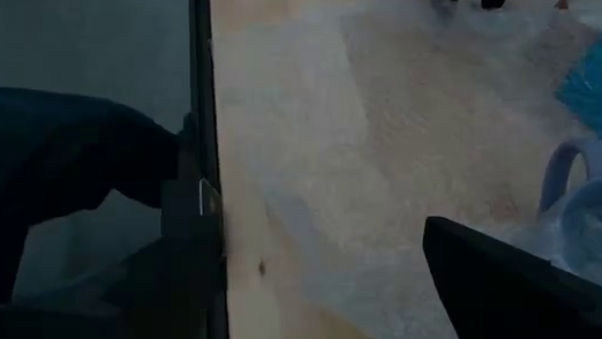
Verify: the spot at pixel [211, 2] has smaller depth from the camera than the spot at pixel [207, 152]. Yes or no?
No.
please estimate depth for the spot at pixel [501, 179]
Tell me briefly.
276 mm, roughly.
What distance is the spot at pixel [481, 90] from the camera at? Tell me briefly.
I'd say 312 mm.
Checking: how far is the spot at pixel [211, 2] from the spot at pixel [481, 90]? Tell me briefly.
Somewhere around 269 mm.
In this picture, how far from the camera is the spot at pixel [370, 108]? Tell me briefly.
308 mm or so.
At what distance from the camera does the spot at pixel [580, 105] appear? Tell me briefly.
Close to 285 mm.
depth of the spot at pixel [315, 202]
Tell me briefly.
Roughly 272 mm.
